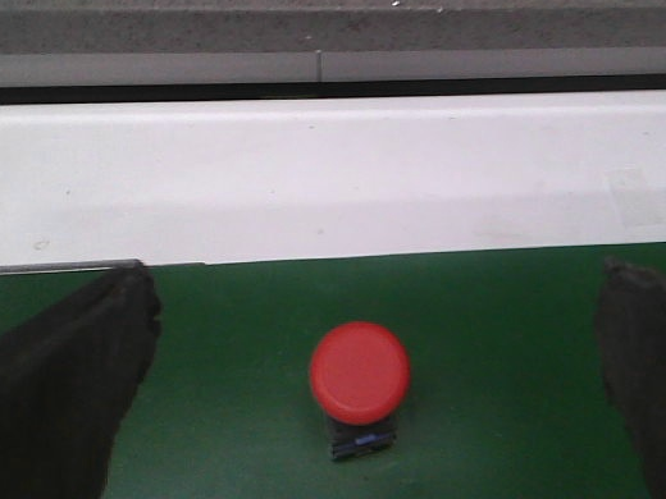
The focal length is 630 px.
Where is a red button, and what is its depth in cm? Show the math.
Location: (360, 367)
Edges: (359, 321), (359, 424)
Size in the image = 424 - 321 = 103 px
Physical size ~ 4.0 cm
Depth = focal length * physical size / size in the image = 630 * 4.0 / 103 = 24.5 cm
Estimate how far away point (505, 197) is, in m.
0.443
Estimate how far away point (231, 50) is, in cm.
43.4
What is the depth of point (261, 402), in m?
0.298
